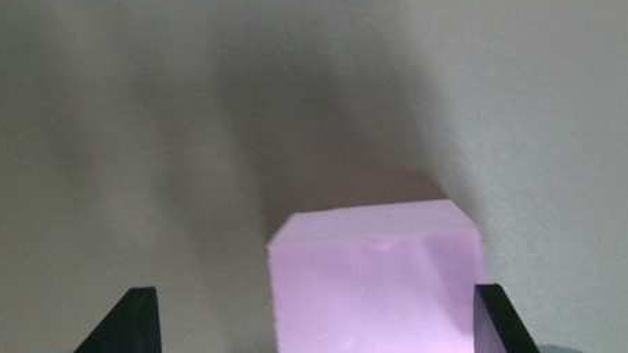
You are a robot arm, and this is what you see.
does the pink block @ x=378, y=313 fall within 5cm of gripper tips Yes
